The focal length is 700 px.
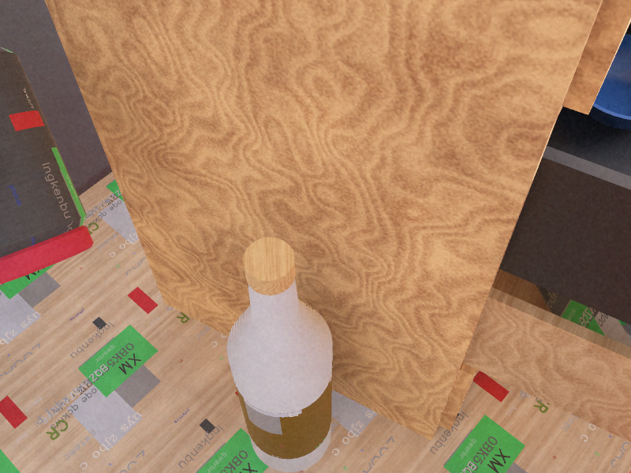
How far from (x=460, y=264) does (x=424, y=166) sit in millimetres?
78

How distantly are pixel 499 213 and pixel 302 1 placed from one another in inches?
5.71

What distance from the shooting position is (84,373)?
689 mm

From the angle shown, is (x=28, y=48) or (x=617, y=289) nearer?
(x=617, y=289)

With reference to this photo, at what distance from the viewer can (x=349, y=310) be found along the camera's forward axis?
529mm

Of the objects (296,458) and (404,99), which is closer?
(404,99)

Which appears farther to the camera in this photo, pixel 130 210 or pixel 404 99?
pixel 130 210

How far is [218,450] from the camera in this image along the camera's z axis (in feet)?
2.11

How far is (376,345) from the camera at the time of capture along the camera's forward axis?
1.810 feet

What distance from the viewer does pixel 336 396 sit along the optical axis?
0.67 m

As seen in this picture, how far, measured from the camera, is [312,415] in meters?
0.53

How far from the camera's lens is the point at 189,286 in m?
0.66

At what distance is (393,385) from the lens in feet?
1.95

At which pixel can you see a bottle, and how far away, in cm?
(281,363), 46.3 cm

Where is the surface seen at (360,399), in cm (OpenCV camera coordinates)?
(4.3, 15.4, 65.7)

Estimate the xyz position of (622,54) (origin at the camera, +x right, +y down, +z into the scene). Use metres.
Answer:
(0.220, -0.130, 0.499)

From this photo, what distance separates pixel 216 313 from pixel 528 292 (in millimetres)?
293

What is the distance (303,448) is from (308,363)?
144mm
